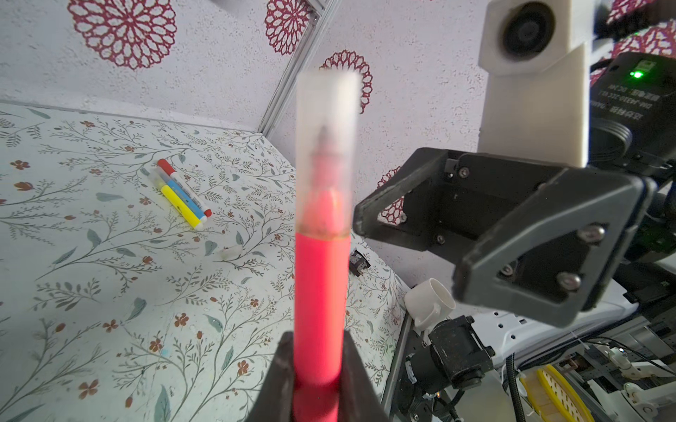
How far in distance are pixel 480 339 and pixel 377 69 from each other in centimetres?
65.9

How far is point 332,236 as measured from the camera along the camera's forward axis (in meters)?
0.061

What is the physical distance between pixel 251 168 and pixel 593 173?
63.7 cm

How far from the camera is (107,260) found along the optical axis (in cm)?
29.8

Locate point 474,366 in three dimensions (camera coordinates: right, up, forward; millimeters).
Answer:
(241, -228, 362)

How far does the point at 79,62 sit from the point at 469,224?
66.0 centimetres

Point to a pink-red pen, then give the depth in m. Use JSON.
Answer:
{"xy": [320, 281], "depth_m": 0.064}

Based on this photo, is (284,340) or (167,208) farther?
(167,208)

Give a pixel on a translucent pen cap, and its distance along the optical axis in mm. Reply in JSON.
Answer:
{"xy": [325, 146], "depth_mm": 55}

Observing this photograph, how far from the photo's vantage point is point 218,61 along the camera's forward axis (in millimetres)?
622

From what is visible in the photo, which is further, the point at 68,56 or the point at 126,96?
the point at 126,96

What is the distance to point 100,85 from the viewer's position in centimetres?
48.0

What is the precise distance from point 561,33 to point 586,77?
2.3 centimetres

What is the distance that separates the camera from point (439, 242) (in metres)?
0.165

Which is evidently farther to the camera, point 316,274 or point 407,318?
point 407,318

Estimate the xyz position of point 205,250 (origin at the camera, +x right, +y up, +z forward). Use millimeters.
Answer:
(-184, -65, 389)

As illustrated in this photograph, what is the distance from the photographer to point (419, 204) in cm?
15.9

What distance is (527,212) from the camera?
0.093m

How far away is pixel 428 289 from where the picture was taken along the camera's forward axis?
0.570 m
